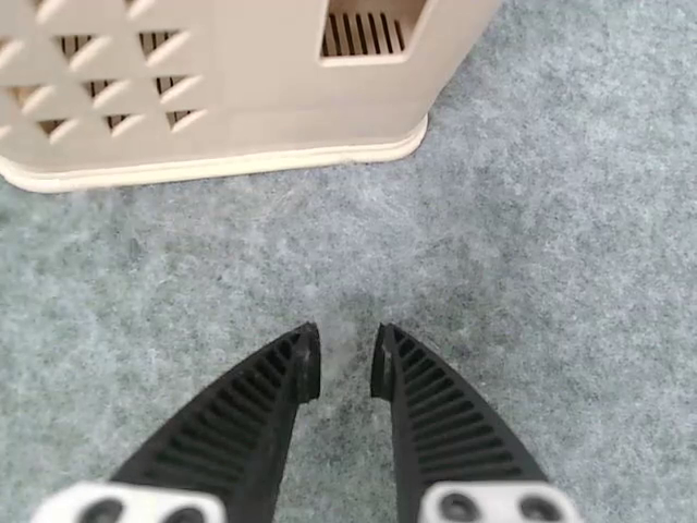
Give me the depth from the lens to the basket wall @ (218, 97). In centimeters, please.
Approximately 12.3 centimeters.
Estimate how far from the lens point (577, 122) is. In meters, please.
I'd estimate 0.194 meters.
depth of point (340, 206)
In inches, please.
It's 6.5 inches away.
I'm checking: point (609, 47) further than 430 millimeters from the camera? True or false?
False.
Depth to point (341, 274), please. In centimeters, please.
16.0 centimeters.
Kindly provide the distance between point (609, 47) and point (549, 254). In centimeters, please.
The distance is about 10.0 centimeters.
